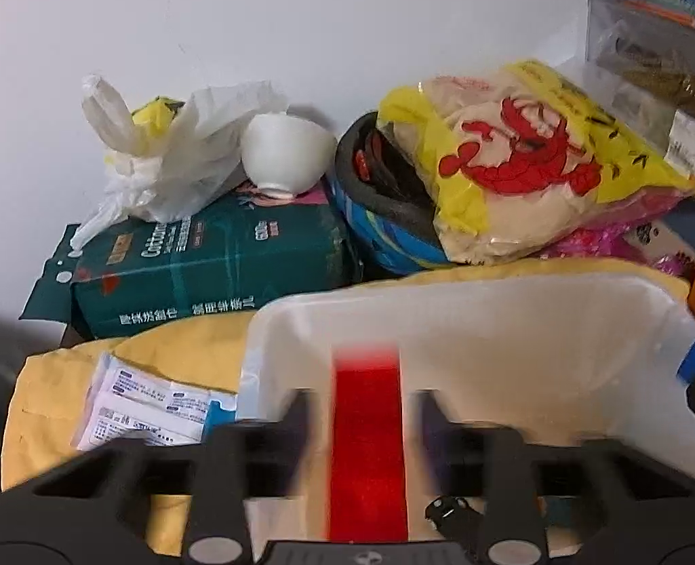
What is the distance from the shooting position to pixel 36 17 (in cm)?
42.7

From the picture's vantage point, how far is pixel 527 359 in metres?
0.333

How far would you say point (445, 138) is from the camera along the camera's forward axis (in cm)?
40.2

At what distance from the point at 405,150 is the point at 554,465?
432 mm

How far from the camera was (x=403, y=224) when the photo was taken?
0.440 m

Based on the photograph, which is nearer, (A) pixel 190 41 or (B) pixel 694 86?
(B) pixel 694 86

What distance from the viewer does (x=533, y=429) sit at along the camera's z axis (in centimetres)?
36.4

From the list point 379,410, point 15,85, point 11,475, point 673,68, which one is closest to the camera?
point 379,410

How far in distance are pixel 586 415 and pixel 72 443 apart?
1.319ft

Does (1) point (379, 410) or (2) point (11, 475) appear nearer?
(1) point (379, 410)

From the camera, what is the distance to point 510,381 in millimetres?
343

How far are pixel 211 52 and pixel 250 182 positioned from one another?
6.19 inches

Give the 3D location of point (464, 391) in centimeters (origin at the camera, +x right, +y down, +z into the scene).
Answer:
(8.2, 7.7, 34.5)

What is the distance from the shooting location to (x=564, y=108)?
0.401m

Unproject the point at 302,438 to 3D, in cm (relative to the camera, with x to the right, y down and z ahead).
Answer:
(-1.0, 3.4, 10.8)

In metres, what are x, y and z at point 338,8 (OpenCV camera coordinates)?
(-0.011, -0.297, 0.494)

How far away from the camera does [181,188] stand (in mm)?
469

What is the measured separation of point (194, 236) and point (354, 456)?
0.375 m

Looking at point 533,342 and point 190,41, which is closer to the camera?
point 533,342

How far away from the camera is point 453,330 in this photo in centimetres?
31.3

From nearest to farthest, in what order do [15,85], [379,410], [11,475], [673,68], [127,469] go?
[127,469] < [379,410] < [11,475] < [673,68] < [15,85]

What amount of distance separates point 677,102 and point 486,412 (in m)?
0.336

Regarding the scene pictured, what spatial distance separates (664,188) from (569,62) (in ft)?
0.857
